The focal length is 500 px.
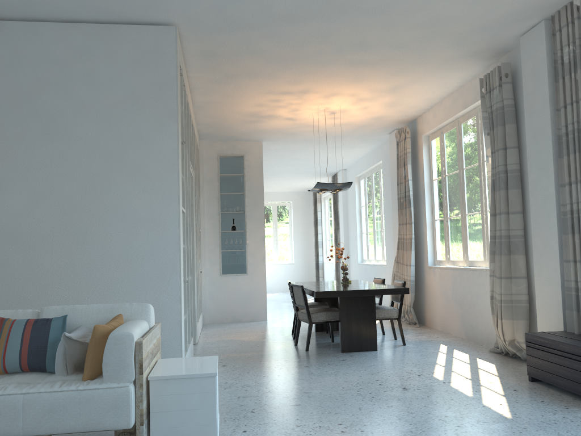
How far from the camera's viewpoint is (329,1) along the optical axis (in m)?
4.18

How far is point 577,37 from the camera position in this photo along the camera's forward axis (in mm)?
4216

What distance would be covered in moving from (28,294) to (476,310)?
4920 millimetres

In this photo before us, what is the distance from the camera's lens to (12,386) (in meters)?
2.63

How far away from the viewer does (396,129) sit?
28.1 ft

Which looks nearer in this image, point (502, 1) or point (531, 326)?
point (502, 1)

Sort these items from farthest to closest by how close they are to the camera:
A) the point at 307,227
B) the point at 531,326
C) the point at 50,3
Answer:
the point at 307,227 → the point at 531,326 → the point at 50,3

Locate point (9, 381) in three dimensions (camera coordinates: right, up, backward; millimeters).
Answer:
(-1542, -865, -2766)

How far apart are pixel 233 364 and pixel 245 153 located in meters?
4.65

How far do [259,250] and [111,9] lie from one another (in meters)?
5.41

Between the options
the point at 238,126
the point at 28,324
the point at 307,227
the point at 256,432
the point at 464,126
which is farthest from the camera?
the point at 307,227

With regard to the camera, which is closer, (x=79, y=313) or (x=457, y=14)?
(x=79, y=313)

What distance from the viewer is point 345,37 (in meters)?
4.88

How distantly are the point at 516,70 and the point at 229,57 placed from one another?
9.85 ft

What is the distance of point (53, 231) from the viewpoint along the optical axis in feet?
13.9

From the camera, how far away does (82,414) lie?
2568 millimetres

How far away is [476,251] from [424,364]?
1.95 m

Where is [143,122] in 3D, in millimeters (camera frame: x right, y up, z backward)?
(-1277, 888, -4380)

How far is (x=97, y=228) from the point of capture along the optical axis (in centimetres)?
427

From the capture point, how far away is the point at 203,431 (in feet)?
9.21

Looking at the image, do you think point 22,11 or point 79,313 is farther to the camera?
point 22,11

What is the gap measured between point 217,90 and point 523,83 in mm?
3499

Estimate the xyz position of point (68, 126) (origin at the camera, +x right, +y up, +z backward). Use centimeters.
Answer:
(-189, 84, -430)
